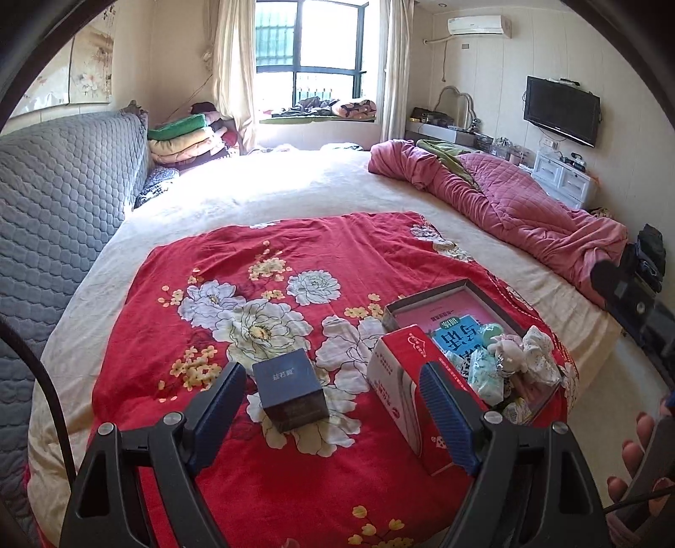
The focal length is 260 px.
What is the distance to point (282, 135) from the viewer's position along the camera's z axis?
7.799ft

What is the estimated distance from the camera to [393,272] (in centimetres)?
55.0

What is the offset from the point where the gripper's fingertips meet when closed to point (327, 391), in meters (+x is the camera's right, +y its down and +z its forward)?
(-0.010, 0.100, 0.214)

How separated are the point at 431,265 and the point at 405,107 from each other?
290.3 centimetres

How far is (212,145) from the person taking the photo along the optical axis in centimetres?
144.3

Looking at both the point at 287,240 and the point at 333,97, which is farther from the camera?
the point at 333,97

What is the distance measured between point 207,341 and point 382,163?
1.09m

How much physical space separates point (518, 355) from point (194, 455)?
0.35 metres

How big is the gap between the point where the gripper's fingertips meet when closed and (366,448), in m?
0.22

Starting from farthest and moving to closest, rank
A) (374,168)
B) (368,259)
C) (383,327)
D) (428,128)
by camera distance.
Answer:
(428,128), (374,168), (368,259), (383,327)

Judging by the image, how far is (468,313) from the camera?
1.510 feet

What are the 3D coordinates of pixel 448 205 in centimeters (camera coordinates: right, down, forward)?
(45.4, -36.0, 92.7)

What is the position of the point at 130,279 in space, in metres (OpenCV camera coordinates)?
(-0.520, -0.039, 0.508)

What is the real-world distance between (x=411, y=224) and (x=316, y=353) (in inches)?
20.94

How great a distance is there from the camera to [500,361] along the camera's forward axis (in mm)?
274

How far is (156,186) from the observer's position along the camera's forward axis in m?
1.02

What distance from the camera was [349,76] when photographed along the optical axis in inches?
104.84

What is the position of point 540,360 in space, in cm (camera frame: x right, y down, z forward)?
(29.2, 9.3, 27.5)

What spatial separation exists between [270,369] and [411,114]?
3523mm

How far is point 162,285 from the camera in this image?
48.3 cm

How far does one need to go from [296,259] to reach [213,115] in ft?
6.95

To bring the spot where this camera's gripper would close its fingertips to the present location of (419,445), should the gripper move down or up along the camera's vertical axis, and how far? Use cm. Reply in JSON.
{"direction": "down", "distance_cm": 14.1}

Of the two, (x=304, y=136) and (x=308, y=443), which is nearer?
(x=308, y=443)

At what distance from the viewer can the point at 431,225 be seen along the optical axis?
752 mm

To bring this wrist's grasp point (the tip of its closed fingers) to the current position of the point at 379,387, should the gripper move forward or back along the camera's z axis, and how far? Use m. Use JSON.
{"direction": "forward", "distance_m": 0.191}

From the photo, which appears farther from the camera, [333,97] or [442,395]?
[333,97]

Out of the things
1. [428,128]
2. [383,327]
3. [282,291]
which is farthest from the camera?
[428,128]
